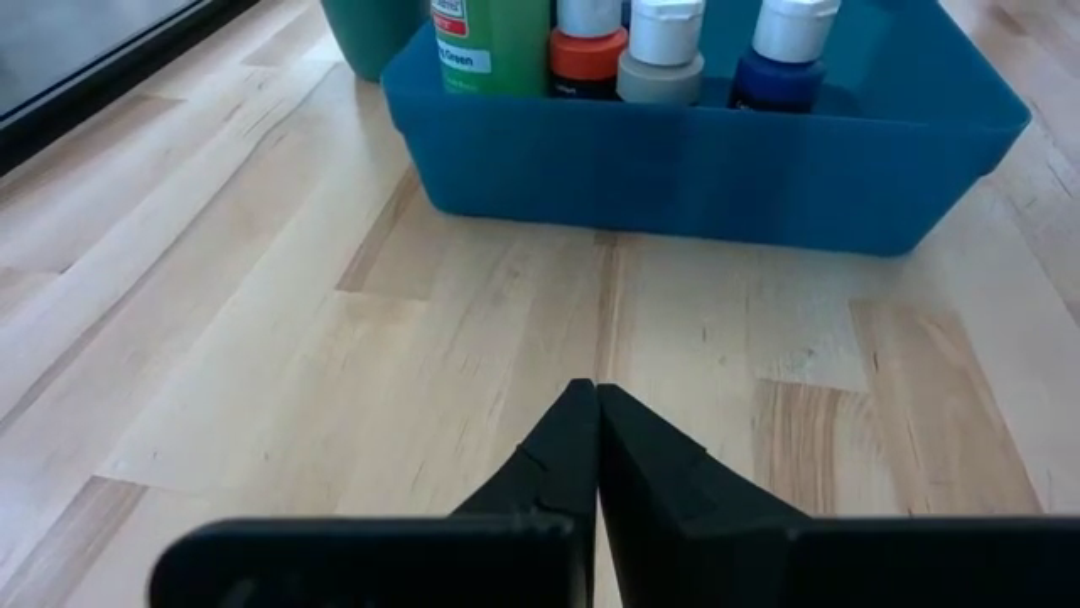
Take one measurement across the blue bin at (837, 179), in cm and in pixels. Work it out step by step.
Actual size ≈ 23.7 cm
Opposite edges: (397, 127), (1023, 127)
Size in the image = 1023 − 397 = 626 px
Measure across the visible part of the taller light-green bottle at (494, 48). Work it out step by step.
Actual size ≈ 4.5 cm
Opposite edges: (439, 48), (547, 48)
Size in the image = 547 − 439 = 108 px
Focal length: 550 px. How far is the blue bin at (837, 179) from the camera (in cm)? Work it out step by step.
Distance from the camera = focal length × actual size ÷ size in the image = 550 × 23.7 ÷ 626 = 20.8 cm
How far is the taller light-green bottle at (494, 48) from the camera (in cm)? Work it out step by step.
Distance from the camera = focal length × actual size ÷ size in the image = 550 × 4.5 ÷ 108 = 22.9 cm
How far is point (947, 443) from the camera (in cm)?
18.6
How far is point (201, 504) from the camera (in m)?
0.179
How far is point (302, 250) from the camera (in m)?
0.261
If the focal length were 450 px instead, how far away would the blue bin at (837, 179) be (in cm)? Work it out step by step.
Distance from the camera = focal length × actual size ÷ size in the image = 450 × 23.7 ÷ 626 = 17.0 cm
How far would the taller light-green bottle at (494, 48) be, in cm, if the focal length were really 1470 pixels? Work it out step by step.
Distance from the camera = focal length × actual size ÷ size in the image = 1470 × 4.5 ÷ 108 = 61.2 cm
